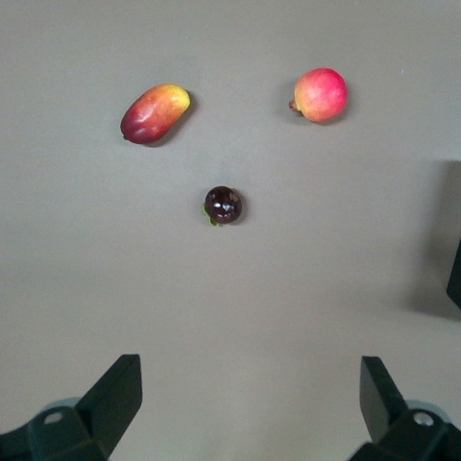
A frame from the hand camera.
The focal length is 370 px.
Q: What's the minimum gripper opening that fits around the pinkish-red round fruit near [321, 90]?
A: about 7.7 centimetres
